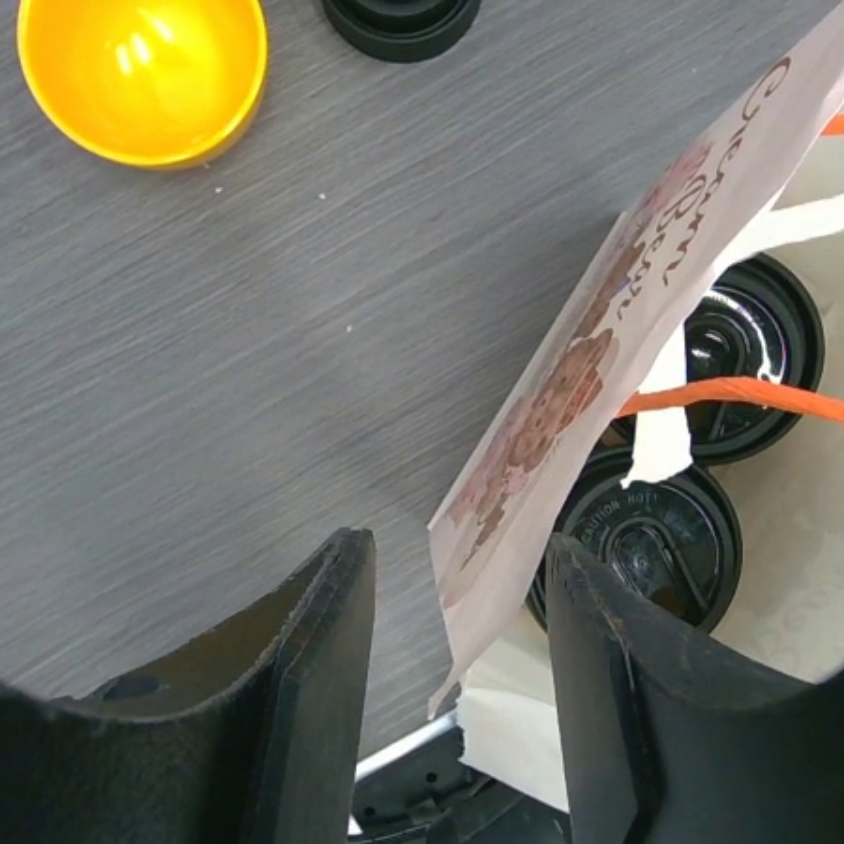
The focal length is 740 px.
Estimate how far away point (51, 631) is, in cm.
40.5
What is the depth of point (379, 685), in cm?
41.9
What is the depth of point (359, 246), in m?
0.403
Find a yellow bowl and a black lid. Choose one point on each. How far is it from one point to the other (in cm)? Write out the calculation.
Yellow bowl: at (154, 83), depth ≈ 37.2 cm
Black lid: at (387, 29), depth ≈ 37.0 cm
Gap in the image plane ≈ 12.2 cm
Depth gap = 37.2 − 37.0 = 0.2 cm
Distance = √(gap in the image plane² + depth gap²) = √(12.2² + 0.2²) = 12.2 cm
